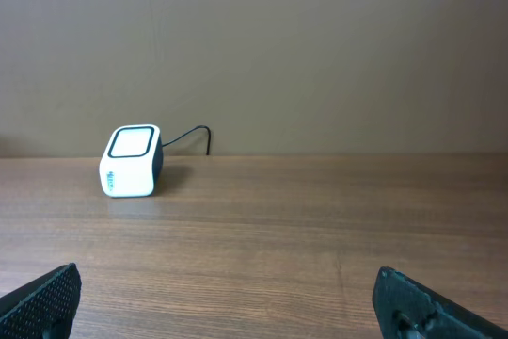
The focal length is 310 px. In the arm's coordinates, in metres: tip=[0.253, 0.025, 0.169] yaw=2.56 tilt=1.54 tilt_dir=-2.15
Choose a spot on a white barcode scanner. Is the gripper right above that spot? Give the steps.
White barcode scanner: at (132, 158)
Going straight down, the gripper lands: below the image
Error right in the image ≈ -0.165 m
Error up in the image ≈ 0.377 m
Image right, in the arm's axes = (cos(yaw), sin(yaw)) = (cos(2.56), sin(2.56)) = (-0.836, 0.549)
Image up, in the arm's axes = (-sin(yaw), cos(yaw)) = (-0.549, -0.836)
Move = error right · image right + error up · image up = -0.165 · (-0.836, 0.549) + 0.377 · (-0.549, -0.836) = (-0.069, -0.406) m
Goal = tip + move = (0.253, 0.025) + (-0.069, -0.406) = (0.184, -0.381) m
Distance to move = √((-0.069)² + (-0.406)²) = 0.412 m
Lined up (within 0.02 m)? 0.412 ≥ 0.02, so no
